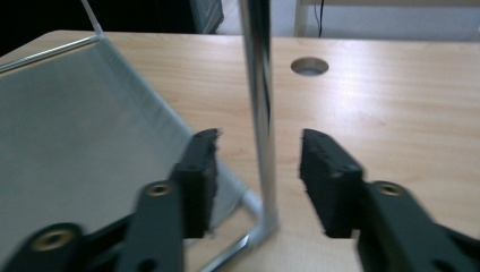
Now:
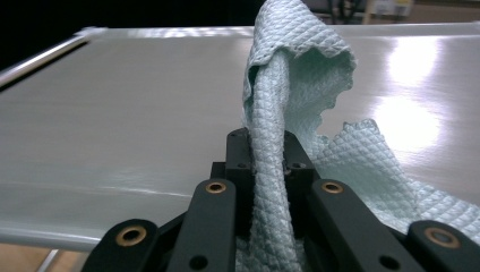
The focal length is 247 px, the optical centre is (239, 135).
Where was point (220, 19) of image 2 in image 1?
out of view
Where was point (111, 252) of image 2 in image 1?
on the gripper
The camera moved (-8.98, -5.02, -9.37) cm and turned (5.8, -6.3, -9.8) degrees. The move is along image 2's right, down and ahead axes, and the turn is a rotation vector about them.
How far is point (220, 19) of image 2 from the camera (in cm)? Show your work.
Match in image 1: out of view, so can't triangulate
Depth by eye ≈ 138.2 cm
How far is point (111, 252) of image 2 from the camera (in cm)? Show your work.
Match in image 1: it moves with the camera, so can't triangulate
Depth by eye ≈ 5.0 cm
